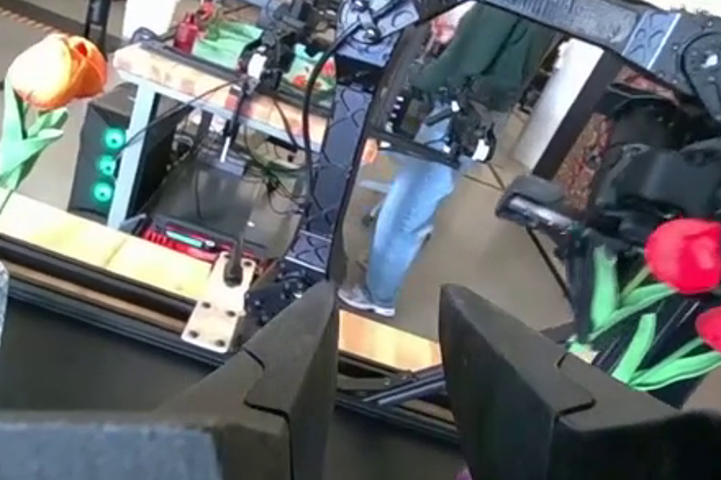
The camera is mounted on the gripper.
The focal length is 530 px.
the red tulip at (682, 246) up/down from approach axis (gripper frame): 3.2 inches down
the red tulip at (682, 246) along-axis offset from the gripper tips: 9.1 inches
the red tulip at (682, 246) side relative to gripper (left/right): Right
